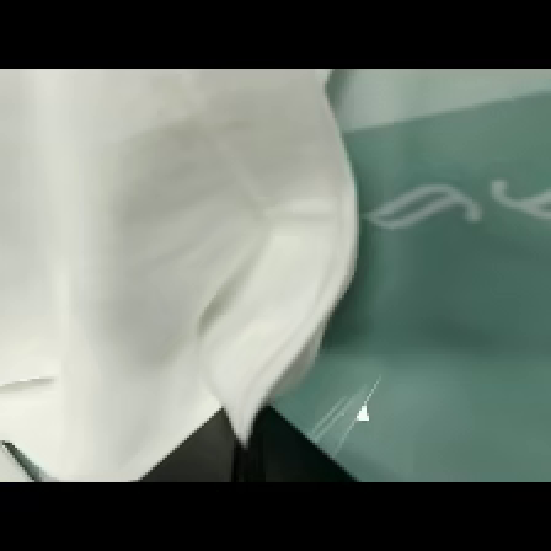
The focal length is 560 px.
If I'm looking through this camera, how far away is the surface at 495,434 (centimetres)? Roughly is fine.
16 centimetres

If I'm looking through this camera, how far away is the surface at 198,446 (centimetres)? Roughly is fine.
15 centimetres

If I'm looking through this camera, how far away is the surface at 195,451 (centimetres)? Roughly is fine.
14 centimetres

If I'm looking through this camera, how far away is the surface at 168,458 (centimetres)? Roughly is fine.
14 centimetres

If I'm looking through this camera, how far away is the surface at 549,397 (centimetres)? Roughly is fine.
14 centimetres

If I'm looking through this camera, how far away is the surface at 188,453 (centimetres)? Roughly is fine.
14 centimetres

